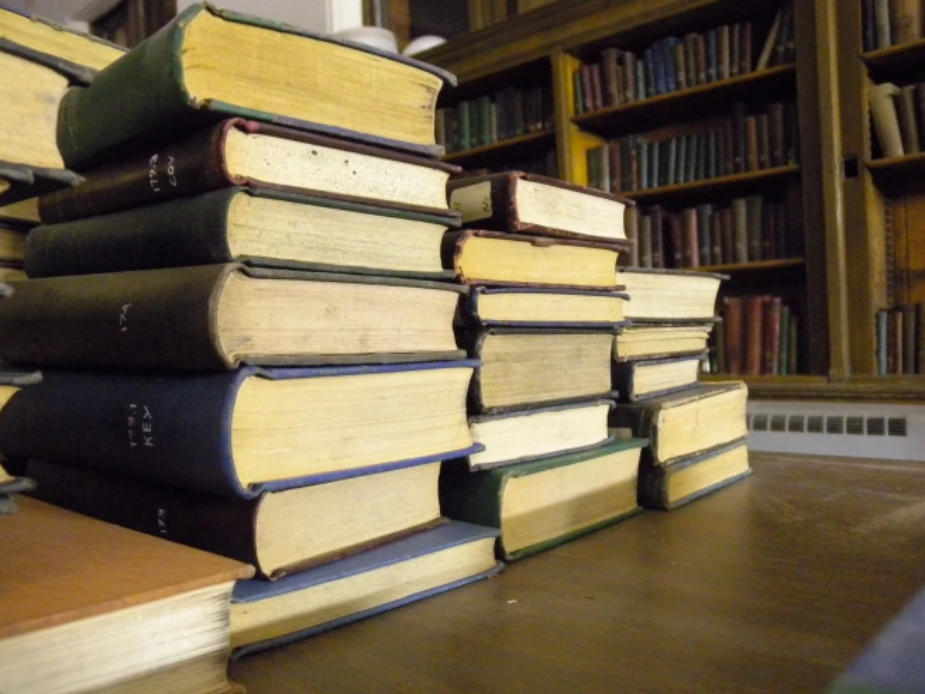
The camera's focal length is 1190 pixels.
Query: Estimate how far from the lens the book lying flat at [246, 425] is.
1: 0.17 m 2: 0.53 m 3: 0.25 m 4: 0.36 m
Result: 2: 0.53 m
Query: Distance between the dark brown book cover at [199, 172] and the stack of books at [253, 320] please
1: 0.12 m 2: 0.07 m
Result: 2: 0.07 m
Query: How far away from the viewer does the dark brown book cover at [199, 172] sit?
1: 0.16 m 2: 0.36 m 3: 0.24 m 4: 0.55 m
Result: 4: 0.55 m
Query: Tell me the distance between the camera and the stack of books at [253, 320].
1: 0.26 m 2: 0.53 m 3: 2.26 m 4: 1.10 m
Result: 2: 0.53 m
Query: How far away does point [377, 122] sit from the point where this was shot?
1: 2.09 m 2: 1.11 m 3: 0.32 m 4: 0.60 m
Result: 4: 0.60 m
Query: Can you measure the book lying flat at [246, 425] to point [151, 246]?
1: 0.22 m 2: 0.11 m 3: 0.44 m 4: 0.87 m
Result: 2: 0.11 m
